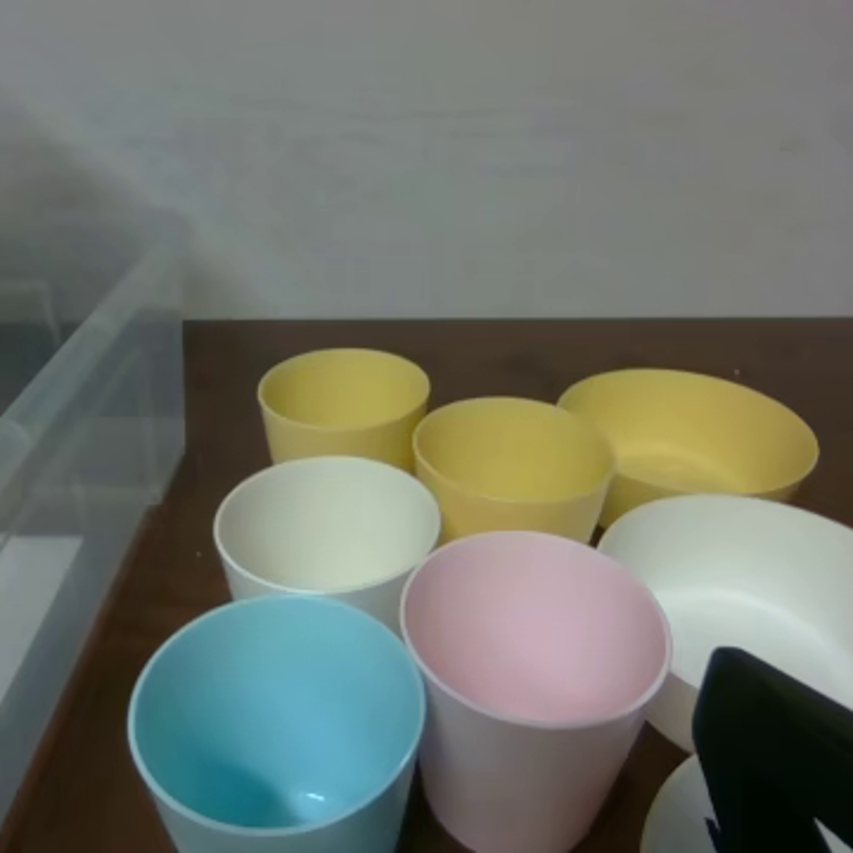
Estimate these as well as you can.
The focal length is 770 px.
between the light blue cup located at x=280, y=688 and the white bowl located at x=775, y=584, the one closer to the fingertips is the light blue cup.
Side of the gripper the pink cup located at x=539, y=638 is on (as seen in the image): right
